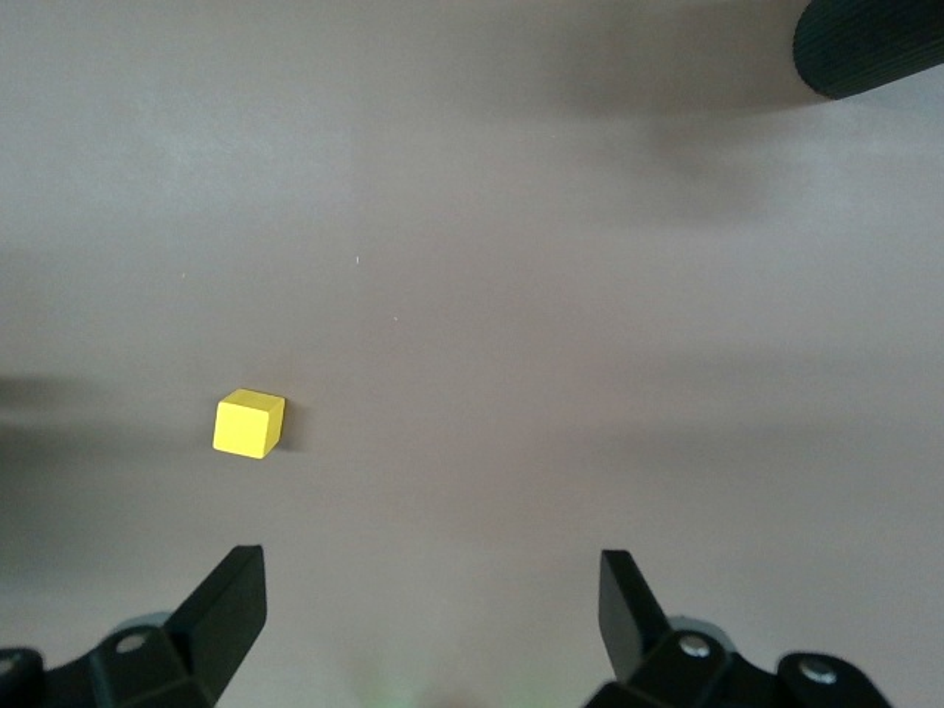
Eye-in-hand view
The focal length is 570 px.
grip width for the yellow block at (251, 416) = 6.1 centimeters
